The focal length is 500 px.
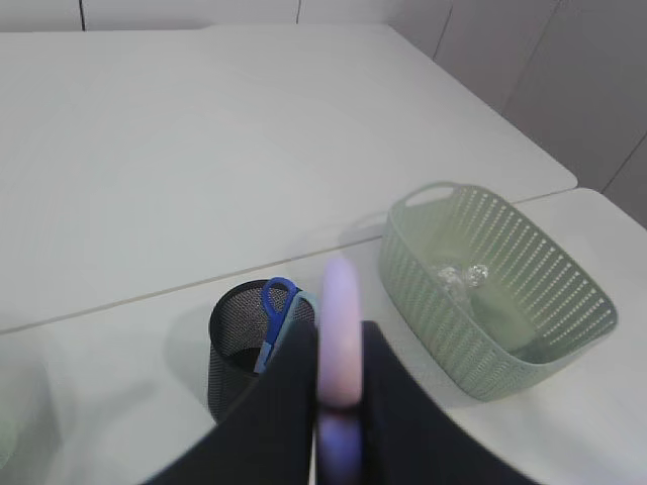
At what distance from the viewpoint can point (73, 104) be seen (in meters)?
0.667

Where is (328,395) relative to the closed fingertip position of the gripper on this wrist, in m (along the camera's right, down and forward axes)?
(-0.002, -0.002, -0.032)

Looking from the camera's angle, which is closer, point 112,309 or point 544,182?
point 112,309

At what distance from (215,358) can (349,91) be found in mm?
611

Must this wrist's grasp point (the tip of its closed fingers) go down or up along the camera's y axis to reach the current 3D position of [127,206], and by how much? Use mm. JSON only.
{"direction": "up", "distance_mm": 53}

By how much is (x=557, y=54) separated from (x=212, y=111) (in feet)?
3.354

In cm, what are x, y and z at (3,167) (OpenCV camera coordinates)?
(-35.6, -6.5, 55.7)

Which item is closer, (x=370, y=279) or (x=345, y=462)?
(x=345, y=462)

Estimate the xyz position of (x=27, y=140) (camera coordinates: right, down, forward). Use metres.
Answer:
(-0.352, -0.101, 0.597)

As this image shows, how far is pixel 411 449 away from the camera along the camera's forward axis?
6.9 centimetres

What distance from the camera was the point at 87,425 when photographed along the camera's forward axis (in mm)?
379

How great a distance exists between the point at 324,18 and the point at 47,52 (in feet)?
1.733

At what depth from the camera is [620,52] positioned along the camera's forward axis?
1.191 m

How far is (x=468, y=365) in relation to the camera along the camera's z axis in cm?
42.9

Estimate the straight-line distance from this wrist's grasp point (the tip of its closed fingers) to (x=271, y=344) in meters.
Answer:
0.269

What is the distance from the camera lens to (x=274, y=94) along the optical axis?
31.15 inches

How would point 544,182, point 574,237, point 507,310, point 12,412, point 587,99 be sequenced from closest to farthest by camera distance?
1. point 12,412
2. point 507,310
3. point 574,237
4. point 544,182
5. point 587,99

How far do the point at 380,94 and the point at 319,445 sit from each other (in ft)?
2.713

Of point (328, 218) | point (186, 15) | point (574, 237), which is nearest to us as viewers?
point (328, 218)

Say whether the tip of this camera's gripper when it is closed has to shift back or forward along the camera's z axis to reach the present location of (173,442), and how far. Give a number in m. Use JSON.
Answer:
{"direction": "forward", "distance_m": 0.262}

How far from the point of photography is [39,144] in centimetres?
59.6

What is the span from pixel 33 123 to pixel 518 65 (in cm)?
124.3

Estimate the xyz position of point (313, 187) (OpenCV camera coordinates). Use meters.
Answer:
(-0.013, -0.050, 0.641)

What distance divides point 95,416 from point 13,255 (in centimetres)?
19.1

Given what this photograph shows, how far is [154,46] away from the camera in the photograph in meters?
0.825

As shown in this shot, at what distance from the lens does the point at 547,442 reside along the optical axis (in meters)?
0.441
